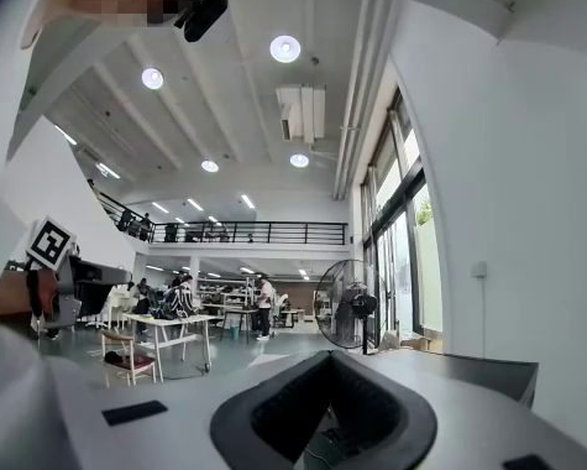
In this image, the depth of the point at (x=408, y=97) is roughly 165 centimeters.
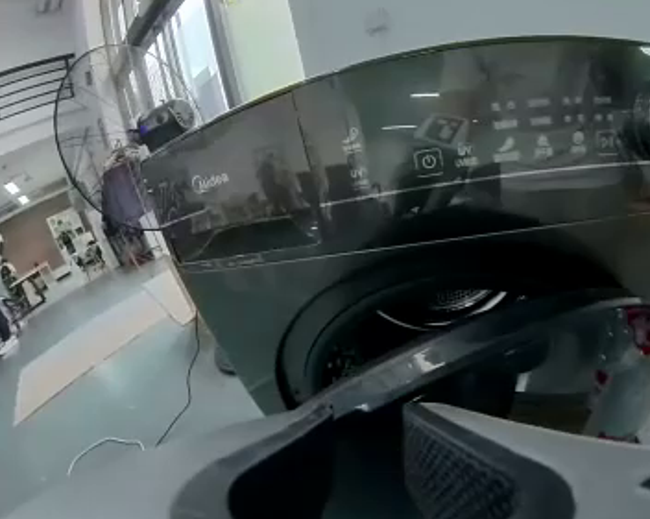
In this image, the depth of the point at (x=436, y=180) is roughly 18 centimeters.
